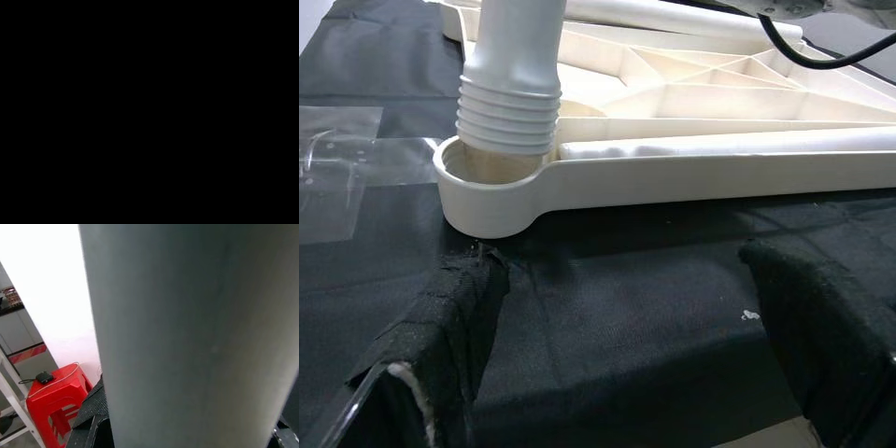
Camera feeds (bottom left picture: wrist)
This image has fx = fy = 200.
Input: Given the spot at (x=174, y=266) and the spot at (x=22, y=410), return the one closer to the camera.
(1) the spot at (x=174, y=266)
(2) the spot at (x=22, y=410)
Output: 1
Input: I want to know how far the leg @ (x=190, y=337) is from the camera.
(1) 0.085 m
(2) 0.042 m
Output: 2
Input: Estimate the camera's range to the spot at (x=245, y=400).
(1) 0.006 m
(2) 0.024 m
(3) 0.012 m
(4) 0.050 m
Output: 4
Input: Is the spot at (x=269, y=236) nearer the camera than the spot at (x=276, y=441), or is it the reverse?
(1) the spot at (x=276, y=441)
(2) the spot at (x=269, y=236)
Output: 2
